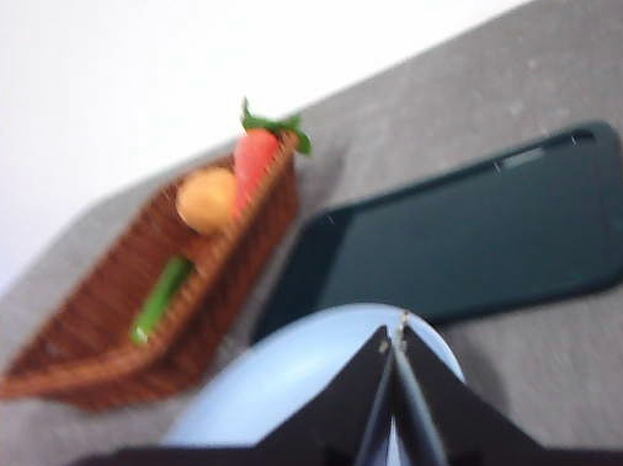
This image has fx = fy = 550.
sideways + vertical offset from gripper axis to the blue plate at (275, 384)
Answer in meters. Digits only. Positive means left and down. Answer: +0.074, +0.142
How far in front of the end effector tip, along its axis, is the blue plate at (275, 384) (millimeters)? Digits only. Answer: 175
